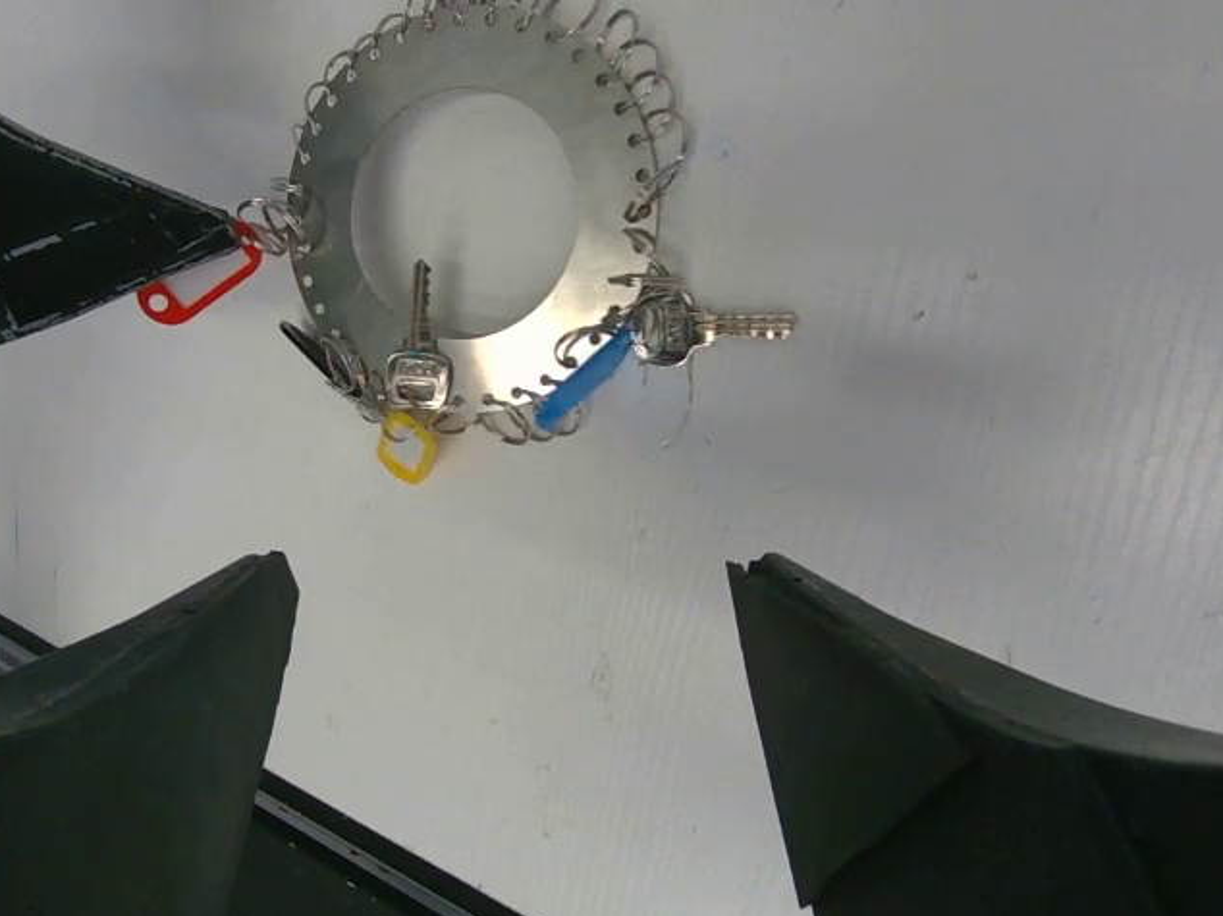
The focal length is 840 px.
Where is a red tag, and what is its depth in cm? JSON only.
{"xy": [166, 309], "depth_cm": 33.2}
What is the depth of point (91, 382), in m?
0.450
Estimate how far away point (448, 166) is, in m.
0.316
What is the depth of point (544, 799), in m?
0.330
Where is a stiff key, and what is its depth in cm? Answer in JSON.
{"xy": [683, 328], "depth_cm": 27.5}
